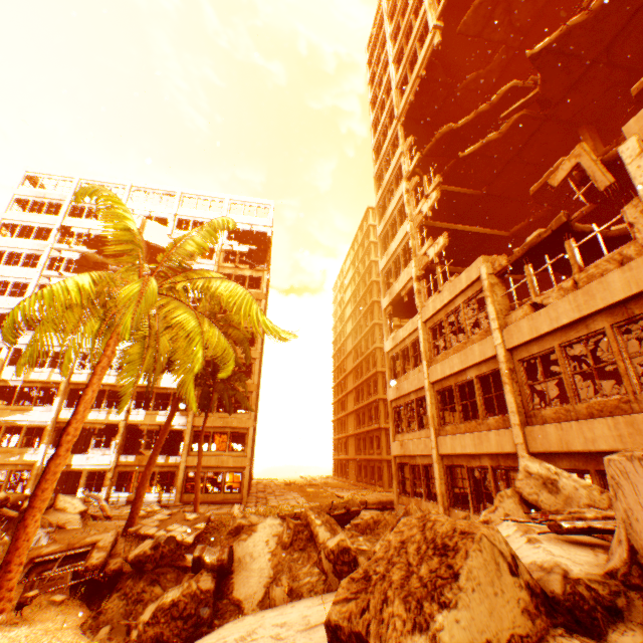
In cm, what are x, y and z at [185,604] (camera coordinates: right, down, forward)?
(-249, 516, 587)

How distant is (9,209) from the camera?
101 ft

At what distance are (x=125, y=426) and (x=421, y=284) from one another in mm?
24651

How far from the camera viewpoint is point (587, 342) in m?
10.2

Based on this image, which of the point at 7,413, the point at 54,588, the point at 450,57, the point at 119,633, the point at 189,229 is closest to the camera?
the point at 119,633

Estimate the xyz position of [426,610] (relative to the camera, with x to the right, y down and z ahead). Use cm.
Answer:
(79, 217, 242)

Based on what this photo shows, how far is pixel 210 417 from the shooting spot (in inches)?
1055

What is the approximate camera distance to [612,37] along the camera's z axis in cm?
1278

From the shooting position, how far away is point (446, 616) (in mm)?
2322

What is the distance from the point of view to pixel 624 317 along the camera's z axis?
6941mm

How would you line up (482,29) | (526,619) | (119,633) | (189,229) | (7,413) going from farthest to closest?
(189,229)
(7,413)
(482,29)
(119,633)
(526,619)

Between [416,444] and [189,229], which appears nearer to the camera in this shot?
[416,444]

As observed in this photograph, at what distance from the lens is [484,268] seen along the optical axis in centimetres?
1138

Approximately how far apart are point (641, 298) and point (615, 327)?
79cm

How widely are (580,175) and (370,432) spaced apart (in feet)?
109

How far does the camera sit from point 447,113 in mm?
21641

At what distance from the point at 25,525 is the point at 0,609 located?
1375 millimetres

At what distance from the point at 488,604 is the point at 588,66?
20046 millimetres

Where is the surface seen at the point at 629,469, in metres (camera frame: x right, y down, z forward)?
(2.39, 1.15, 2.50)

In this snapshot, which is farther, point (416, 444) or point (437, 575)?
point (416, 444)

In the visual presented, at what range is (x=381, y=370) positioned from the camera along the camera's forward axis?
121 feet

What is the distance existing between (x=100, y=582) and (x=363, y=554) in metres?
6.80

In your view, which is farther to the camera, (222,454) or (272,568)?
(222,454)
